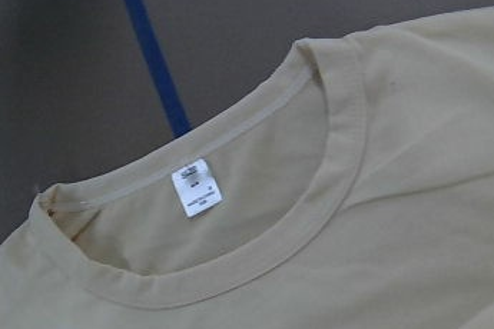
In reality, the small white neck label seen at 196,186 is 2.0 cm wide.
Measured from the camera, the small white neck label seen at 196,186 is 34.5 cm away.
